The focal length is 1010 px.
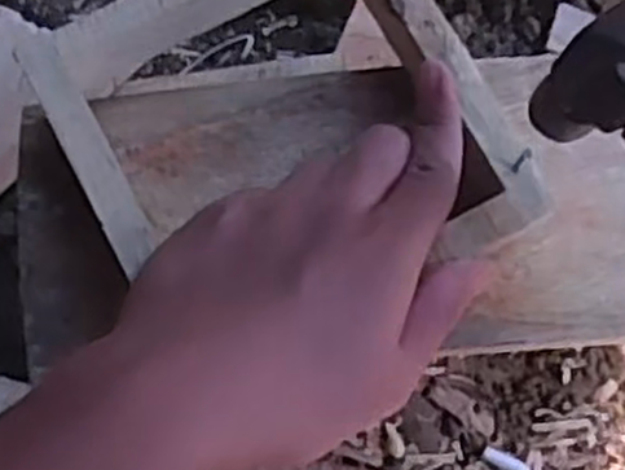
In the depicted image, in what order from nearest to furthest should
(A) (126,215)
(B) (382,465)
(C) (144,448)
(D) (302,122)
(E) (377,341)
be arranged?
(C) (144,448) < (E) (377,341) < (A) (126,215) < (D) (302,122) < (B) (382,465)

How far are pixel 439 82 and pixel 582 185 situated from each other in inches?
3.03

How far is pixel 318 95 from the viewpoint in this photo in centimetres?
40.6

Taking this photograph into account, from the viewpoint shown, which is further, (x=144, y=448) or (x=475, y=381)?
(x=475, y=381)

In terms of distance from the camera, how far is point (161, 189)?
39.9cm

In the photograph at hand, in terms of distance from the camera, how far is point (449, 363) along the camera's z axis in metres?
0.500

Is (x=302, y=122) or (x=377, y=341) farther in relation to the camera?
(x=302, y=122)

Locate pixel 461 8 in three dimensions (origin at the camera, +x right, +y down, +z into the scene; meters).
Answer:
(0.080, -0.121, 0.536)

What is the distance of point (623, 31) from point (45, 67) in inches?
8.29

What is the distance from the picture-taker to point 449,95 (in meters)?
0.371

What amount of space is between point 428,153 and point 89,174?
123mm

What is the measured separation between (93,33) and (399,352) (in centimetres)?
16.5

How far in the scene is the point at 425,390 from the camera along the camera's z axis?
0.496 meters

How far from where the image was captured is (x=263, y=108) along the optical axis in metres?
0.405

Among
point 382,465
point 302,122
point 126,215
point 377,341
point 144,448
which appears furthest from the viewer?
point 382,465

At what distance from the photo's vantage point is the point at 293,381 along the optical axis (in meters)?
0.317

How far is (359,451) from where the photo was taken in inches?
19.31

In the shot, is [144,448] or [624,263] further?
[624,263]

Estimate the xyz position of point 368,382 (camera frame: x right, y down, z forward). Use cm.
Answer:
(1.8, 4.7, 32.5)

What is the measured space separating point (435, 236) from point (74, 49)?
0.151 m

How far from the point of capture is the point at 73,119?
37.0 centimetres

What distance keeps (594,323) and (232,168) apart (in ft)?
0.500

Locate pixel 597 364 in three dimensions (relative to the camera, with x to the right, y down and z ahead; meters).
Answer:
(0.141, 0.064, 0.504)
